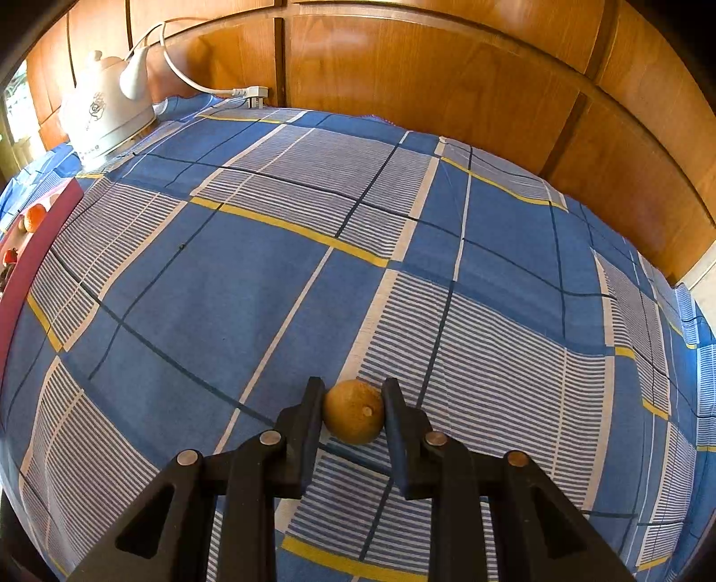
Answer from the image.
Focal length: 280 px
how far away is the spot at column 296, row 327 from the camera in this shot
(Unit: mm)
Answer:
140 millimetres.
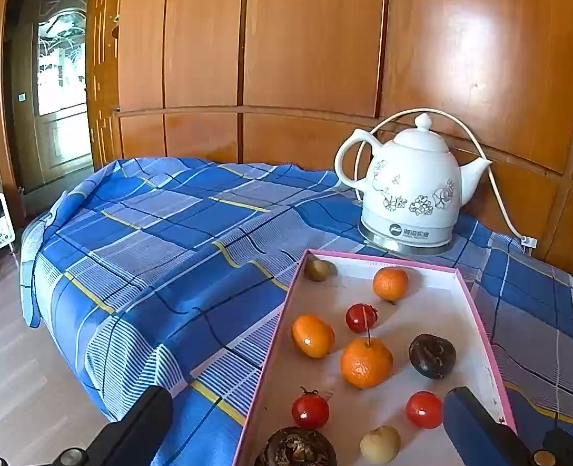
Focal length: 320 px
how far away is the spot at column 324, row 288 from the camera in this shot
(Unit: mm)
Answer:
356 millimetres.
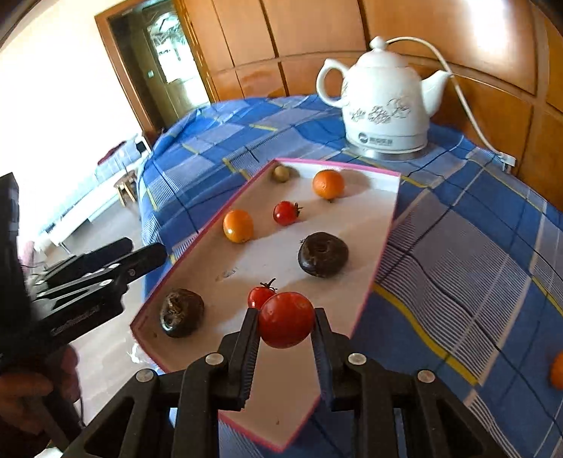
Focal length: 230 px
how far away is the spot at column 119, row 368 from the camera in this shot
(Unit: mm)
Answer:
705 millimetres.
